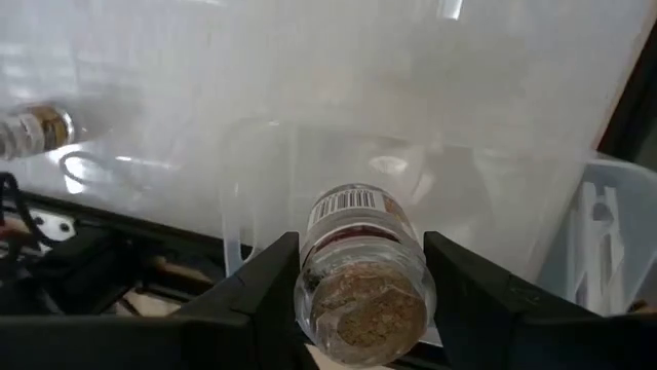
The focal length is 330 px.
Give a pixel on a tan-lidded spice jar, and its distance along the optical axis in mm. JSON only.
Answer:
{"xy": [361, 276], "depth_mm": 82}

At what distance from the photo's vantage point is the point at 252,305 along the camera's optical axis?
0.203ft

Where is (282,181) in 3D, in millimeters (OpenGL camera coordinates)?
(-38, 5, -263)

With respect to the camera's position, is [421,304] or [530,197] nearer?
[421,304]

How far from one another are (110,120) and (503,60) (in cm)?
30.3

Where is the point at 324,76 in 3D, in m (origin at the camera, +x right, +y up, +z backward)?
(-0.004, 0.075, -0.224)

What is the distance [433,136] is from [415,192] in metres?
0.043

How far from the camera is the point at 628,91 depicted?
185 mm

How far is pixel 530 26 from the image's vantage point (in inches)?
7.27

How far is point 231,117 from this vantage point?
252 mm

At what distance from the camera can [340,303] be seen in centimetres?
8.4

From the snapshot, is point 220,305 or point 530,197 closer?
point 220,305

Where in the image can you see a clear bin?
[307,185]

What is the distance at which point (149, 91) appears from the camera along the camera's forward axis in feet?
0.856

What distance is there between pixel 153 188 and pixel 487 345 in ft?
0.995

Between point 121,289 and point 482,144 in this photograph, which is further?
point 121,289

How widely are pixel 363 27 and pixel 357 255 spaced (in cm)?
16.7

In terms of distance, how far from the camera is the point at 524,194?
221 millimetres

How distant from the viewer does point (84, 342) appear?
36 mm
